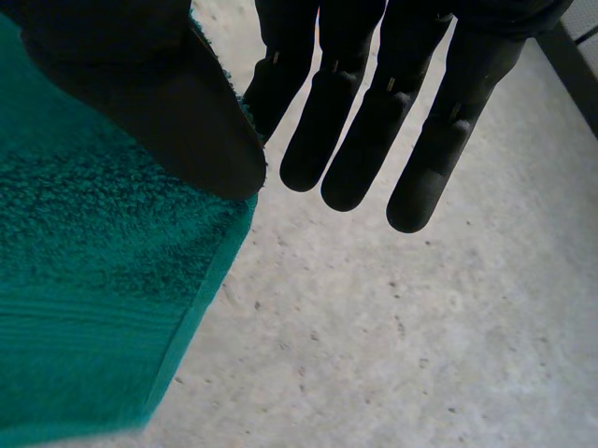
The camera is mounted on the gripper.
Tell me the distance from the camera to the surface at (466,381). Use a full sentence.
Seen from the camera, the surface at (466,381) lies at a depth of 69.4 centimeters.
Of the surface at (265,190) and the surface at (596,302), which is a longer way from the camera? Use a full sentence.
Of the two, the surface at (265,190) and the surface at (596,302), the farther is the surface at (596,302).
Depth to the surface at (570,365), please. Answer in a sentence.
The camera's distance to the surface at (570,365) comes out to 81.1 centimeters.
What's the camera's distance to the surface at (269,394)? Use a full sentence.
The z-distance from the camera to the surface at (269,394) is 55.2 centimeters.
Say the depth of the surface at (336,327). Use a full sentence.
The surface at (336,327) appears at a camera distance of 62.3 centimeters.
